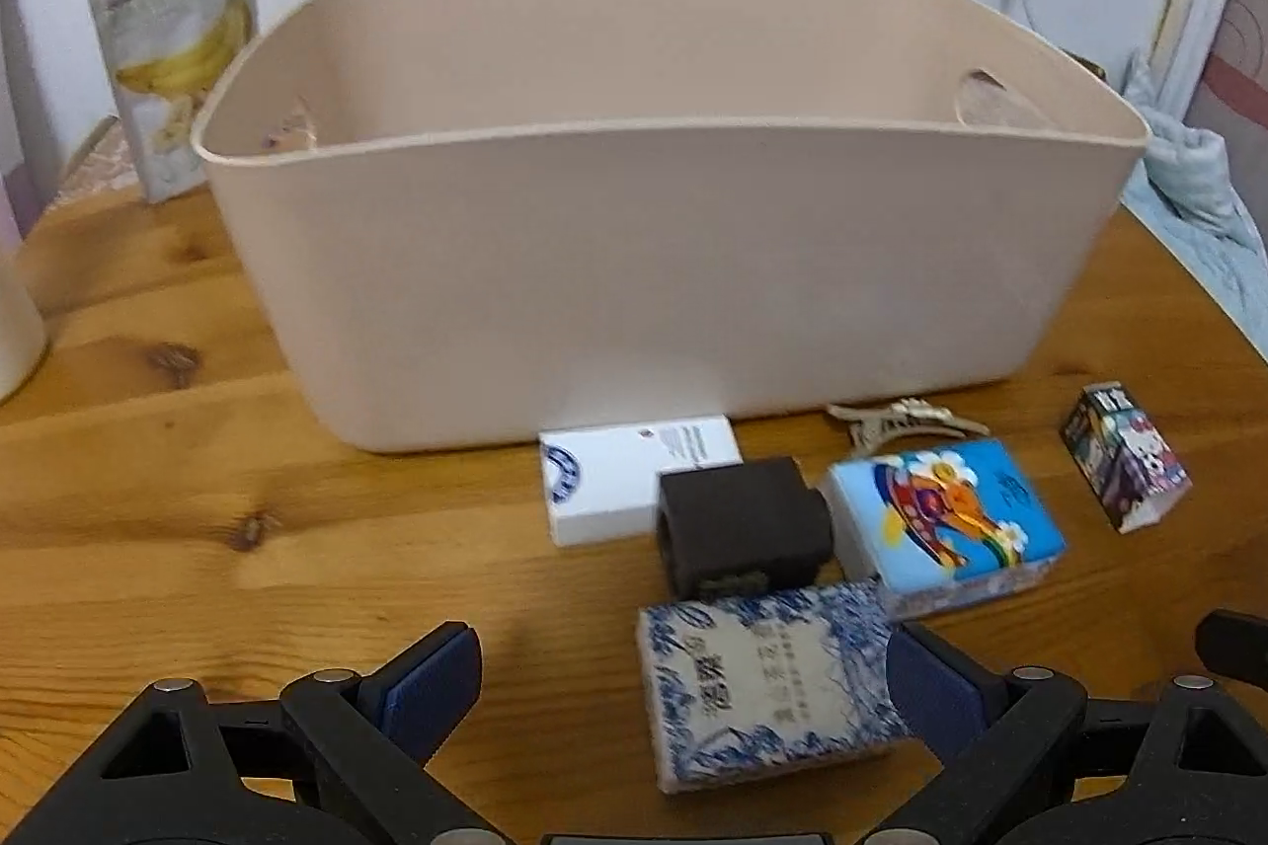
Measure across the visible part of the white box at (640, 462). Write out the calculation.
True span ≈ 3.4 cm
Edges: (637, 424), (648, 532)
Span in the image = √((648 - 637)² + (532 - 424)²) = 109 px
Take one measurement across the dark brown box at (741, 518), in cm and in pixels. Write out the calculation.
True span ≈ 3.6 cm
Edges: (733, 463), (754, 596)
Span in the image = √((754 - 733)² + (596 - 463)²) = 135 px
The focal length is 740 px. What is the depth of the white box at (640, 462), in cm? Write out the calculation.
Distance from the camera = focal length × true span / span in the image = 740 × 3.4 / 109 = 23.1 cm
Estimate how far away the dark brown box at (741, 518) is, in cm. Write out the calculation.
Distance from the camera = focal length × true span / span in the image = 740 × 3.6 / 135 = 19.7 cm
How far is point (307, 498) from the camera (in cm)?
22.0
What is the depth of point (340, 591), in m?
0.20
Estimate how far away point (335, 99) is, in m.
0.27
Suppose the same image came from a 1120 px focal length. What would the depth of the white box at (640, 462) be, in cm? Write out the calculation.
Distance from the camera = focal length × true span / span in the image = 1120 × 3.4 / 109 = 34.9 cm
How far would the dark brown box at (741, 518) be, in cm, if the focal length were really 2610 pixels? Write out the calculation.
Distance from the camera = focal length × true span / span in the image = 2610 × 3.6 / 135 = 69.6 cm
